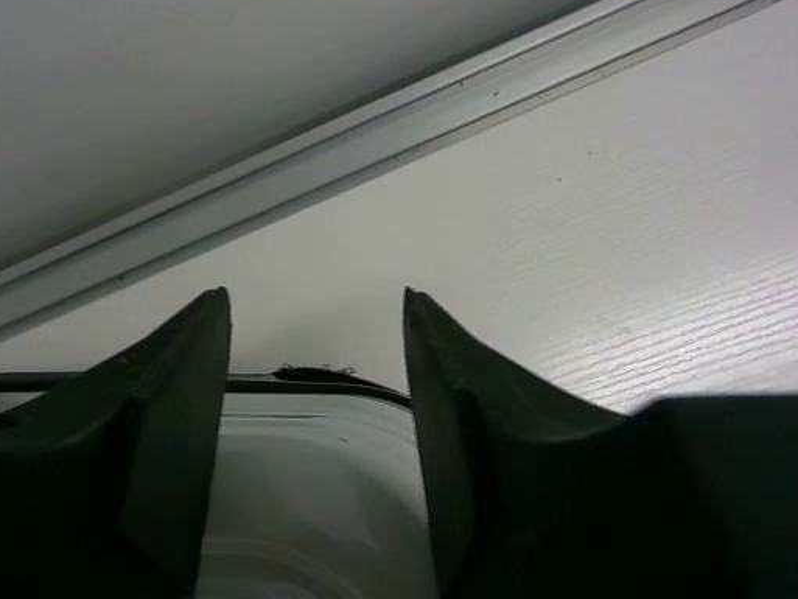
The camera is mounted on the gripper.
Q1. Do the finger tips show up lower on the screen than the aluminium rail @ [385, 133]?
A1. yes

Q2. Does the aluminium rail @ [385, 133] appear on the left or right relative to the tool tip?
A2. right

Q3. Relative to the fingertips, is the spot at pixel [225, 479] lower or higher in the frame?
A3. lower

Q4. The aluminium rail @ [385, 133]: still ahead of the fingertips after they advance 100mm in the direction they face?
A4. yes

